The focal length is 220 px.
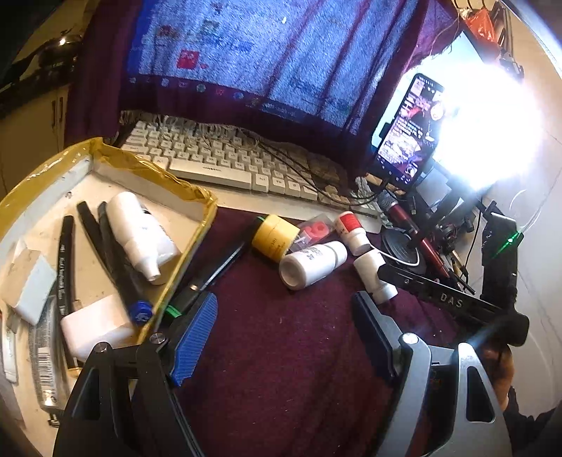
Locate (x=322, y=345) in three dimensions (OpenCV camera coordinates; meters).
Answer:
(0.035, 0.094, 0.169)

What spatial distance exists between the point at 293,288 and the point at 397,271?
0.110 meters

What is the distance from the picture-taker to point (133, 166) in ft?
0.577

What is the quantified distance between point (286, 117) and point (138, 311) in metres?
0.322

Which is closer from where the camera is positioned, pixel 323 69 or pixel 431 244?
pixel 323 69

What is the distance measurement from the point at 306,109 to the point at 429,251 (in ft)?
1.101

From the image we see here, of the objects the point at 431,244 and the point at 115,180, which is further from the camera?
the point at 431,244

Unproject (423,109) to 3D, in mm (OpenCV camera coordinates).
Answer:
(188, -171, 203)

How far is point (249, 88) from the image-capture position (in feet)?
0.833

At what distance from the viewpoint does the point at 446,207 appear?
0.260 m

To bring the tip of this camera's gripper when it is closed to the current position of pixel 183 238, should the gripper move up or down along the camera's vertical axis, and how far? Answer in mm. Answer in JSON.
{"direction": "up", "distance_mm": 34}

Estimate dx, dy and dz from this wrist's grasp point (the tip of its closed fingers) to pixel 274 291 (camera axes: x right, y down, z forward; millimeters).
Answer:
(-7, 14, 61)

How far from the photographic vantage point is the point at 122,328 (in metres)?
0.084

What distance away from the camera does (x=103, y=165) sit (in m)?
0.171

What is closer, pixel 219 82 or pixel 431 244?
pixel 219 82

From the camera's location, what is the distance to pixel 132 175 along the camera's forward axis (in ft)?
0.596

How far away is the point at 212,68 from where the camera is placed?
9.03 inches

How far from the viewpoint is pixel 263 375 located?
133 mm

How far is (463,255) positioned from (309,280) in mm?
382

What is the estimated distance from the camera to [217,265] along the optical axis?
175 mm

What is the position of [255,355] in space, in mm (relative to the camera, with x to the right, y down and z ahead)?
(-20, 88, 143)

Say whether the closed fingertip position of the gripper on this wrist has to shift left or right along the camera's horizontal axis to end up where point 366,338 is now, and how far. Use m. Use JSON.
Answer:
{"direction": "right", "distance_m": 0.039}

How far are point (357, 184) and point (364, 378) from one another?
28.1 centimetres

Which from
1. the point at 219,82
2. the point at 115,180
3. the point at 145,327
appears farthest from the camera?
the point at 219,82

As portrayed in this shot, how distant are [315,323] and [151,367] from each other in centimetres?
15.2

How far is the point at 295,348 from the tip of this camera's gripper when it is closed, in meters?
0.063

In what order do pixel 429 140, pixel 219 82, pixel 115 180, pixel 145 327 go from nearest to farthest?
1. pixel 145 327
2. pixel 115 180
3. pixel 429 140
4. pixel 219 82
